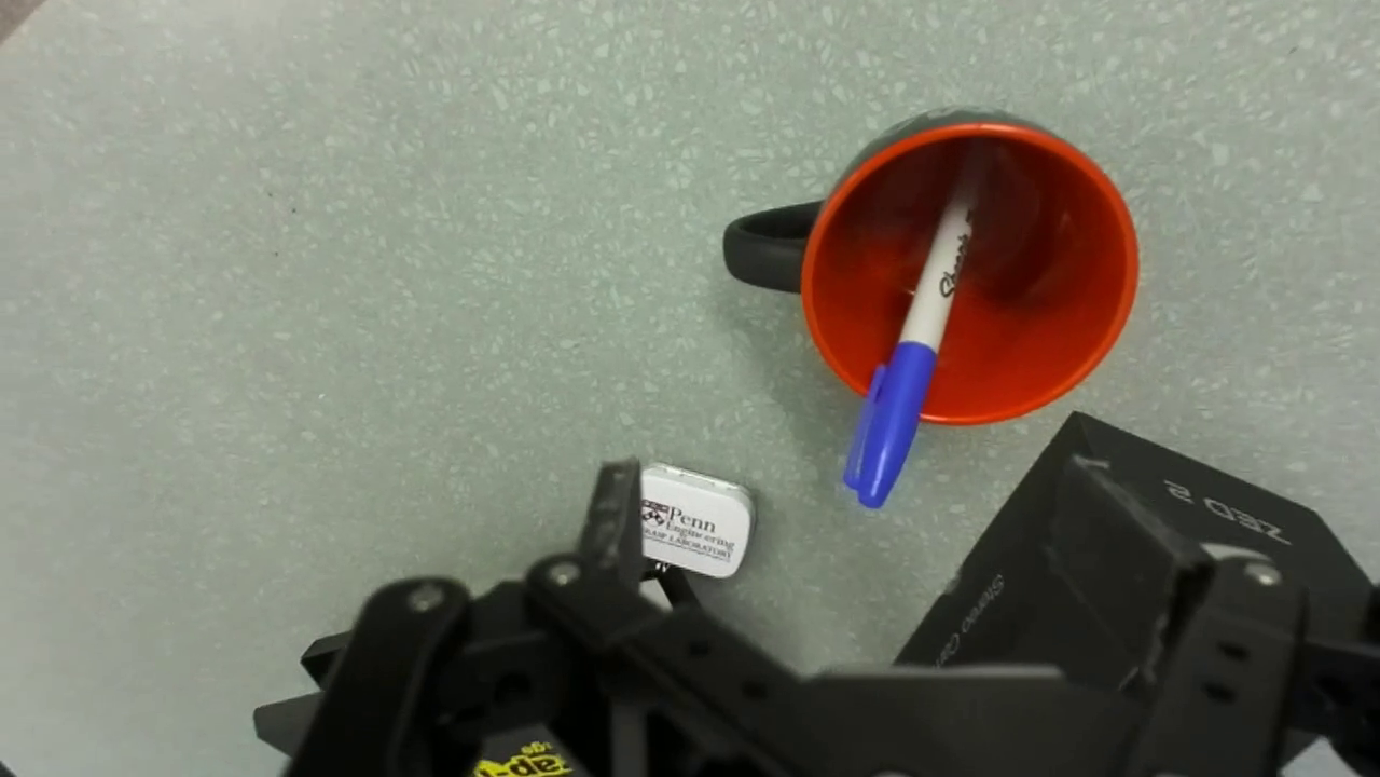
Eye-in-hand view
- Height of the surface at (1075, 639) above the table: 7.5 cm
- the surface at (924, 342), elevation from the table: 8.2 cm
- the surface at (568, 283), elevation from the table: 0.0 cm
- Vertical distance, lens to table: 31.0 cm
